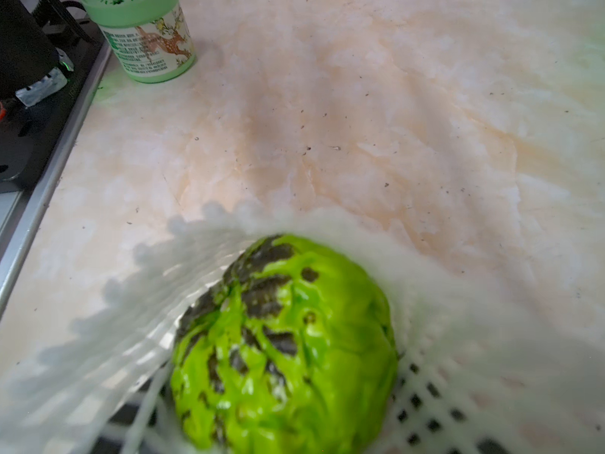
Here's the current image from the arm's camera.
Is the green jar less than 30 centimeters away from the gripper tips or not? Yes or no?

yes

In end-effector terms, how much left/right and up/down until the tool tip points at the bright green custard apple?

0.0 centimeters to the left and 2.6 centimeters up should do it.

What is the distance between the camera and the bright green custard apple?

The depth is 6.9 centimeters.

